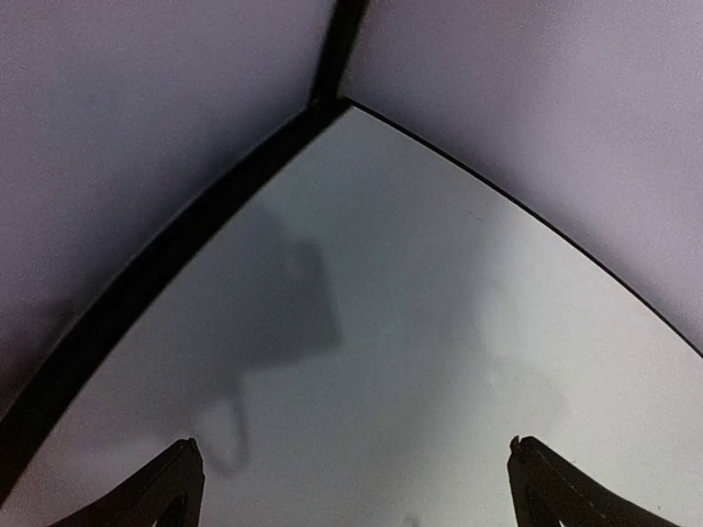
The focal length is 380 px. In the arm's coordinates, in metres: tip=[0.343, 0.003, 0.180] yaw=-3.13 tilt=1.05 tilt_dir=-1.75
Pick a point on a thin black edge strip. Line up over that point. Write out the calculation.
Thin black edge strip: at (169, 257)
Spot straight below the gripper: (277, 480)
Offset right in the image ≈ -0.103 m
Offset up in the image ≈ 0.164 m
Image right, in the arm's axes = (cos(yaw), sin(yaw)) = (cos(-3.13), sin(-3.13)) = (-1.000, -0.012)
Image up, in the arm's axes = (-sin(yaw), cos(yaw)) = (0.012, -1.000)
Move = offset right × image right + offset up × image up = -0.103 × (-1.000, -0.012) + 0.164 × (0.012, -1.000) = (0.105, -0.163) m
Goal = tip + move = (0.343, 0.003) + (0.105, -0.163) = (0.448, -0.160) m
Length of the move = √(0.105² + (-0.163)²) = 0.194 m
Already lined up (within 0.02 m)? 0.194 ≥ 0.02, so no
